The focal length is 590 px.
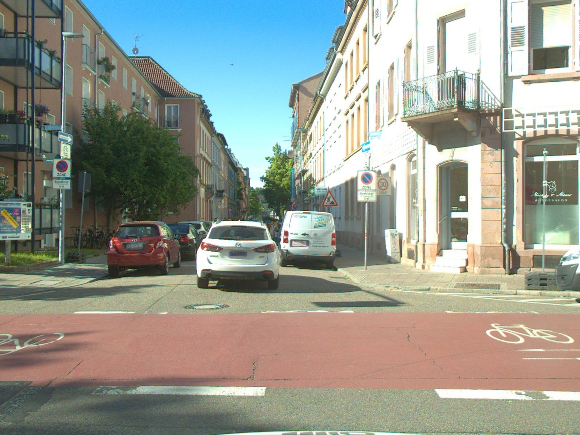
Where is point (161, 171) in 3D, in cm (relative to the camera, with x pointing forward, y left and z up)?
(2971, 651, 222)

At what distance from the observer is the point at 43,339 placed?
7314mm

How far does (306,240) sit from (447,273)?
522cm

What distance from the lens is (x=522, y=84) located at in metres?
15.6

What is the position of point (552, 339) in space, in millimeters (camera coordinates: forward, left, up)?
(7093, -3198, -1414)

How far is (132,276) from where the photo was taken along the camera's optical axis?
53.9 feet

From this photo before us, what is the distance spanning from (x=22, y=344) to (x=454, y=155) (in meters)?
12.9

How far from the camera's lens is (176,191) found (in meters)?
31.3

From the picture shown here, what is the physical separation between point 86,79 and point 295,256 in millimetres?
19647

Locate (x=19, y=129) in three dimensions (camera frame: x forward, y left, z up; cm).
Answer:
(2043, 940, 292)

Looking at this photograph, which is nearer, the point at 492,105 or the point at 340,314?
the point at 340,314

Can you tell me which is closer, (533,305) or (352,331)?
(352,331)

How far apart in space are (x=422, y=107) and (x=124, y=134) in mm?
18068

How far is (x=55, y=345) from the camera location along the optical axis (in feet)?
22.8

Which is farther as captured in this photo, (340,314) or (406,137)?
(406,137)

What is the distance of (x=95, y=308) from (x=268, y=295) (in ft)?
11.2

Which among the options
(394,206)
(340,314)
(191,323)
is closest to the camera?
(191,323)

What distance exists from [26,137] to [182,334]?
1564 centimetres

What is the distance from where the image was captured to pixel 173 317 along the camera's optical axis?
8763mm

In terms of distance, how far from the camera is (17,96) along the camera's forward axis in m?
23.8

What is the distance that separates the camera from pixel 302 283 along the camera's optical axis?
1453cm

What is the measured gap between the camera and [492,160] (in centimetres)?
1576

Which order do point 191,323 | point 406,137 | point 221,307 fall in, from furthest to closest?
point 406,137
point 221,307
point 191,323
